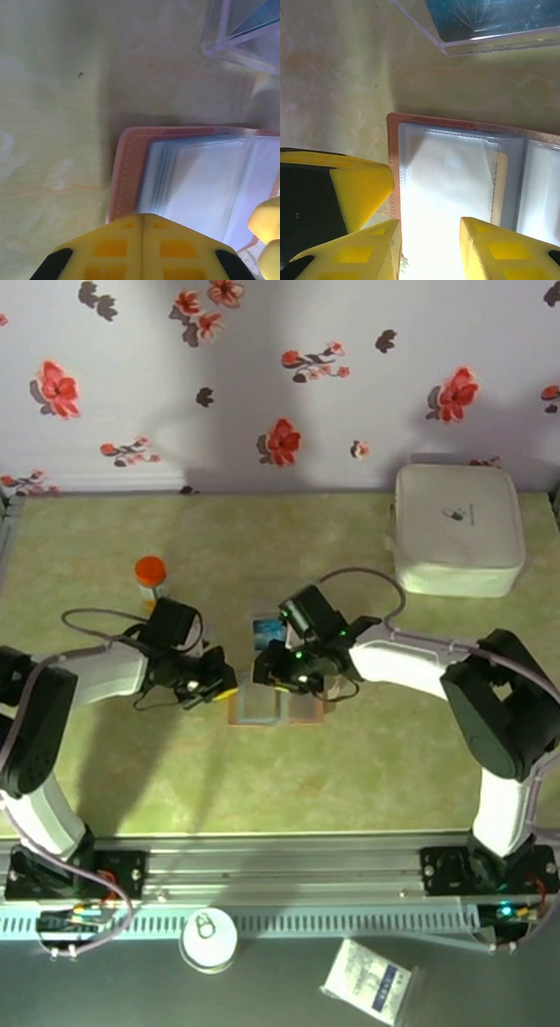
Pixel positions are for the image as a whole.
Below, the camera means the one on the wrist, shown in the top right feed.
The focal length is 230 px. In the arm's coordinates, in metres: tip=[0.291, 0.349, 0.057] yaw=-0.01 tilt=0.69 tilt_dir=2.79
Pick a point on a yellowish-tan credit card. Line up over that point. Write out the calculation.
Yellowish-tan credit card: at (502, 181)
Spot straight below the gripper: (464, 202)
Offset right in the image ~ 0.018 m
Offset up in the image ~ 0.015 m
Image right, in the arm's axes = (cos(yaw), sin(yaw)) = (cos(-0.01), sin(-0.01)) = (1.000, -0.010)
Image up, in the arm's axes = (-sin(yaw), cos(yaw)) = (0.010, 1.000)
Move = offset right * image right + offset up * image up = 0.018 * (1.000, -0.010) + 0.015 * (0.010, 1.000) = (0.018, 0.015) m
Target = tip + move = (0.291, 0.349) + (0.018, 0.015) = (0.309, 0.364) m
Length of the move = sqrt(0.018**2 + 0.015**2) = 0.023 m
Already lined up (within 0.02 m)? 0.023 >= 0.02, so no
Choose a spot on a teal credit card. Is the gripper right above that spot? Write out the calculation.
Teal credit card: at (518, 14)
Spot straight below the gripper: (464, 202)
Offset right in the image ~ 0.022 m
Offset up in the image ~ 0.081 m
Image right, in the arm's axes = (cos(yaw), sin(yaw)) = (cos(-0.01), sin(-0.01)) = (1.000, -0.010)
Image up, in the arm's axes = (-sin(yaw), cos(yaw)) = (0.010, 1.000)
Move = offset right * image right + offset up * image up = 0.022 * (1.000, -0.010) + 0.081 * (0.010, 1.000) = (0.023, 0.081) m
Target = tip + move = (0.291, 0.349) + (0.023, 0.081) = (0.314, 0.430) m
Length of the move = sqrt(0.023**2 + 0.081**2) = 0.084 m
Lined up (within 0.02 m)? 0.084 >= 0.02, so no
